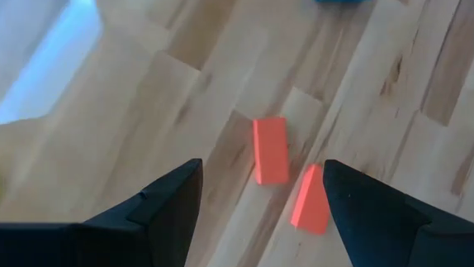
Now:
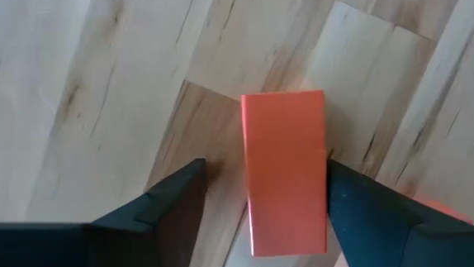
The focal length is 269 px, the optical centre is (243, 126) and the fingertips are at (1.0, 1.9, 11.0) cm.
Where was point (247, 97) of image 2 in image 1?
[257, 121]
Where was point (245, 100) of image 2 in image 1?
[256, 122]
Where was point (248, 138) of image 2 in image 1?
[257, 140]
